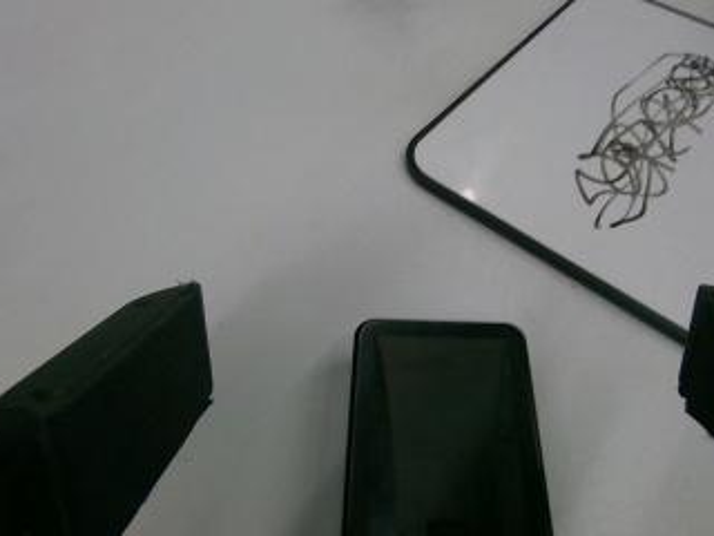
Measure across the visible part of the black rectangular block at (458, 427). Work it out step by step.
True span ≈ 4.9 cm
Opposite edges: (349, 427), (536, 427)
Apparent span = 536 - 349 = 187 px
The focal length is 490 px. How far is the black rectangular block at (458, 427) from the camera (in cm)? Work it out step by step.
Distance = focal length × true span / apparent span = 490 × 4.9 / 187 = 12.8 cm
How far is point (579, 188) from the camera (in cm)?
20.5
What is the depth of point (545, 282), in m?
0.182
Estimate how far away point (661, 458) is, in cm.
15.0
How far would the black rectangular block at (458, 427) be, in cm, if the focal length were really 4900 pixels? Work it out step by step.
Distance = focal length × true span / apparent span = 4900 × 4.9 / 187 = 128.4 cm
